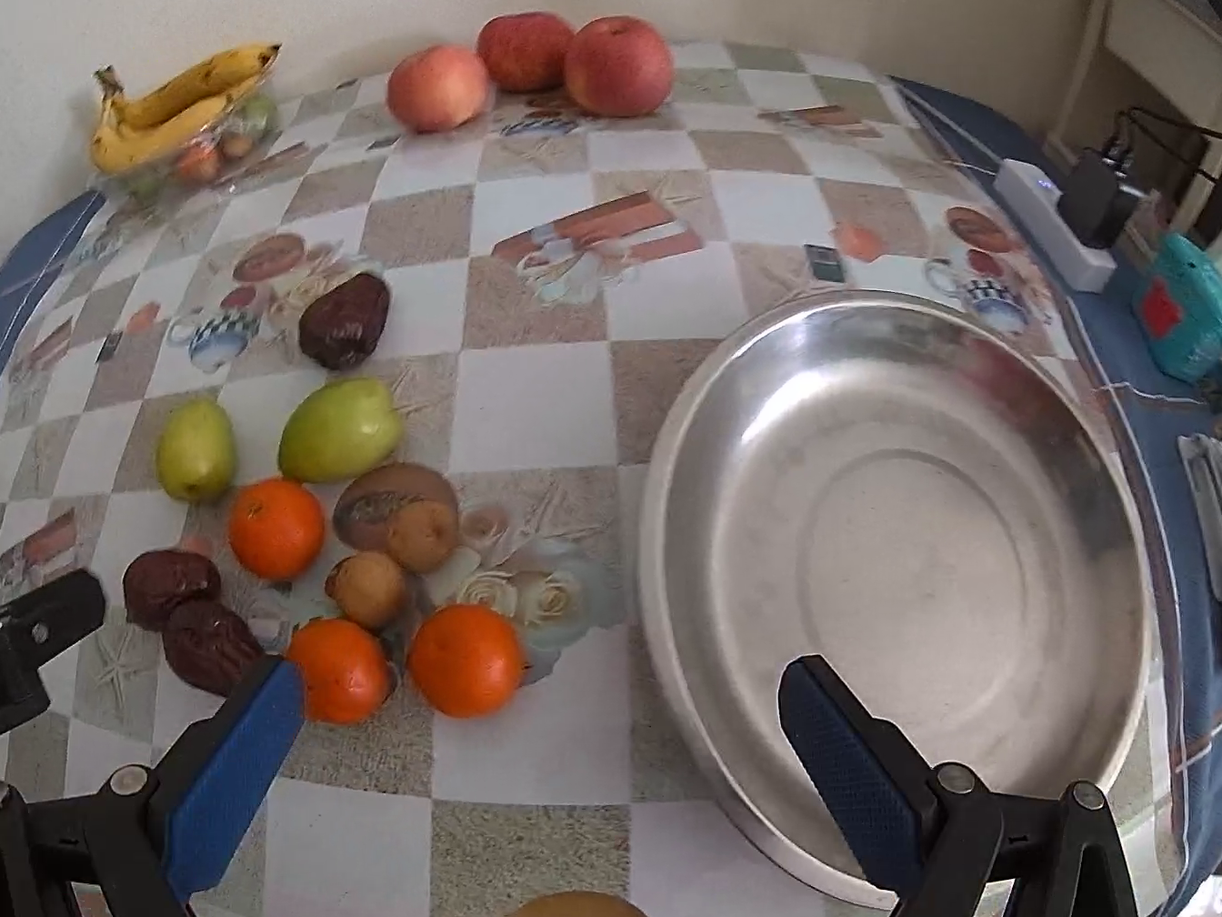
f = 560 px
Input: If a cursor that belongs on the wrinkled brown fruit at (211,648) sat on the large orange at (463,660) instead, which way would it be off, left or right?
A: right
B: left
Output: A: right
Input: If you numbered the large orange at (463,660) and the wrinkled brown fruit at (211,648) from right to left, which would get number 1: the large orange at (463,660) or the wrinkled brown fruit at (211,648)?
A: the wrinkled brown fruit
B: the large orange
Output: B: the large orange
